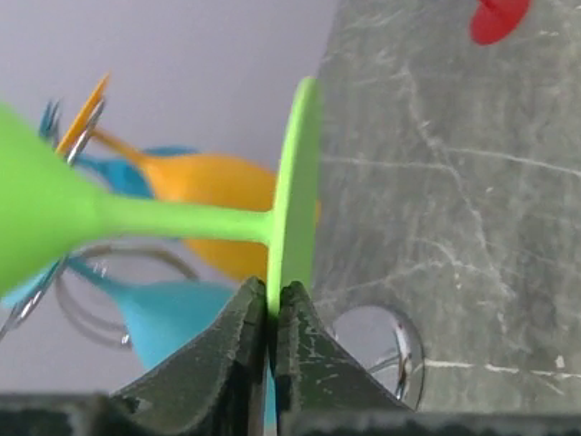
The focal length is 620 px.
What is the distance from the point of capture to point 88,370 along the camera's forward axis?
2.297 feet

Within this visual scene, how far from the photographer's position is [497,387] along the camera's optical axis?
0.470 metres

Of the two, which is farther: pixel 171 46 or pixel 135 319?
pixel 171 46

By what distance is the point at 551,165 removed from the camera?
1.689ft

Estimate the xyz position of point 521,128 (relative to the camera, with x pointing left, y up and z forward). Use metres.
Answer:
(-0.211, 0.082, 0.559)

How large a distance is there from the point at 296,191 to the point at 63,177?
0.059 meters

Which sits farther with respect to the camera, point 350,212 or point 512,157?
point 350,212

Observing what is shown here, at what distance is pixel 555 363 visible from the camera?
0.440 metres

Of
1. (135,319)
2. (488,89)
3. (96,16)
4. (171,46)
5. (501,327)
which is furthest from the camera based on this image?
(171,46)

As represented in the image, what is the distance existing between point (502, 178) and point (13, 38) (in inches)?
21.26

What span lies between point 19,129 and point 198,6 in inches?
28.42

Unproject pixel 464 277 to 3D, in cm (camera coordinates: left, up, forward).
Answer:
(-15.3, -5.2, 54.1)

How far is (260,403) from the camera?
0.318 ft

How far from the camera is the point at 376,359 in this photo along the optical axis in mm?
559

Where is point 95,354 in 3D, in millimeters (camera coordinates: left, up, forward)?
(221, -156, 706)

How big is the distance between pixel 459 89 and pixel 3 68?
494 millimetres

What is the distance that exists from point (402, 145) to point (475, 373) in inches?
11.27

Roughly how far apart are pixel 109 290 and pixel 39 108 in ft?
1.353

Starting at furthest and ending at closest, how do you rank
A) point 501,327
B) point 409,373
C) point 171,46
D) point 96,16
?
point 171,46 > point 96,16 > point 409,373 > point 501,327

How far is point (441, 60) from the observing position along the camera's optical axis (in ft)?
2.278

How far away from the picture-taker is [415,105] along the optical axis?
700mm

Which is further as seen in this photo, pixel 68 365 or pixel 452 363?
pixel 68 365

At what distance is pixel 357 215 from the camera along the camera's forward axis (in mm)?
702
